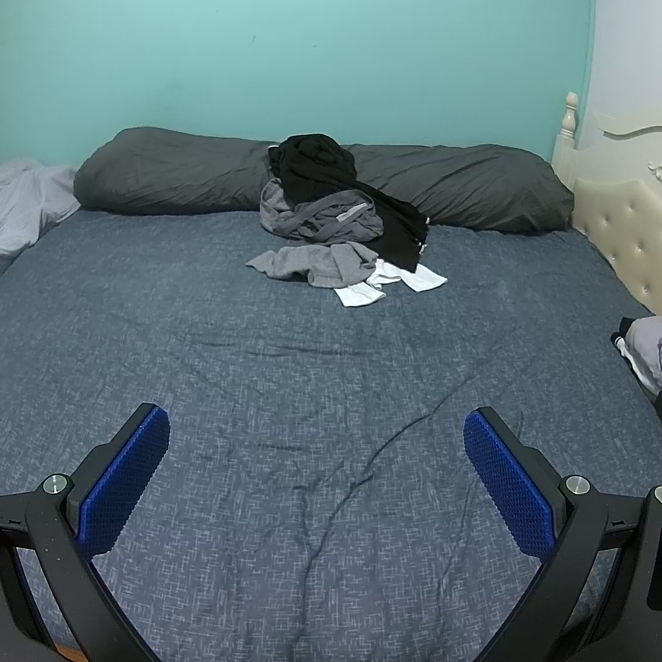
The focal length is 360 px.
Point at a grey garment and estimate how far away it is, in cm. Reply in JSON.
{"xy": [338, 266], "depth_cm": 86.6}
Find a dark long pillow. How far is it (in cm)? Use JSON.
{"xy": [149, 170], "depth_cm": 104.1}
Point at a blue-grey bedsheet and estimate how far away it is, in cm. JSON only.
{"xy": [315, 512], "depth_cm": 42.5}
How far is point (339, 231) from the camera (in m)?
0.953
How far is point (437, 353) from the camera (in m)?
0.680
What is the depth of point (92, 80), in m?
1.079
